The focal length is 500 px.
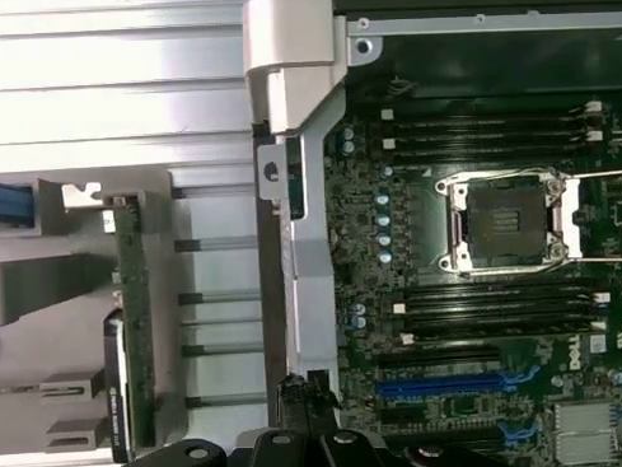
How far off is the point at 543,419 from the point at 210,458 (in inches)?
13.87

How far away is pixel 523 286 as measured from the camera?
0.372m

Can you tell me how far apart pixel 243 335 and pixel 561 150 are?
0.269m

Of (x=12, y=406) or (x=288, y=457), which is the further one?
(x=12, y=406)

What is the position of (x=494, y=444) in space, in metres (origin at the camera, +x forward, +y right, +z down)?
(0.372, 0.135, 0.156)

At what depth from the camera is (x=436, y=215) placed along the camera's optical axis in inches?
14.45

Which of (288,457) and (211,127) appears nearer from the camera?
(288,457)

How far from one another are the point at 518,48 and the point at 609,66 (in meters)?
0.097

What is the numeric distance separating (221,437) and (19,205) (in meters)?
0.220

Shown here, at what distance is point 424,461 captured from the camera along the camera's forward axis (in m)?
0.102

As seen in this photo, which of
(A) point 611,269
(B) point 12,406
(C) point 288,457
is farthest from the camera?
(A) point 611,269

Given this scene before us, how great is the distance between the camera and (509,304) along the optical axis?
0.371 metres

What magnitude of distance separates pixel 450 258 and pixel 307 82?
20.2cm

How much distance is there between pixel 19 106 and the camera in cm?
36.2

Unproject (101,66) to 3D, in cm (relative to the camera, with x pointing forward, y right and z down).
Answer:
(36.6, -15.6, -12.4)

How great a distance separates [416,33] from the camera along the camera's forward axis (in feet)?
0.709

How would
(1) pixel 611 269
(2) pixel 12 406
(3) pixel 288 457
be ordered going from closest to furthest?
1. (3) pixel 288 457
2. (2) pixel 12 406
3. (1) pixel 611 269

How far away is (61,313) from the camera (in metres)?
0.358

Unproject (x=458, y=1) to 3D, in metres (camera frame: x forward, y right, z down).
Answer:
(0.216, 0.062, -0.097)

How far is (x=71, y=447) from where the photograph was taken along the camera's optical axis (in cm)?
33.6

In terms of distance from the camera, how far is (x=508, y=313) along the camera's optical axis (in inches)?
14.58

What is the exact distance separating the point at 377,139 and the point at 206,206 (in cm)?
13.4
